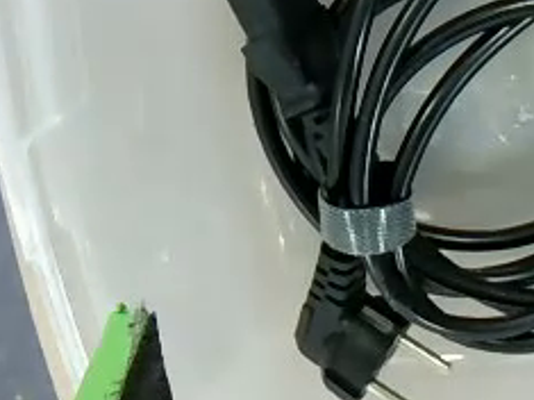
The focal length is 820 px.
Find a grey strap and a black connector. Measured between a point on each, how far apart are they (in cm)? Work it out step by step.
Grey strap: pixel (360, 230), depth ≈ 19.9 cm
Black connector: pixel (289, 48), depth ≈ 20.2 cm
Gap across the image ≈ 4.8 cm
Depth gap = 20.2 − 19.9 = 0.3 cm
Distance = √(gap across the image² + depth gap²) = √(4.8² + 0.3²) = 4.8 cm
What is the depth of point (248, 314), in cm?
25.4
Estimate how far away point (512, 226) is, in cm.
25.8
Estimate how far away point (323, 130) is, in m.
0.209
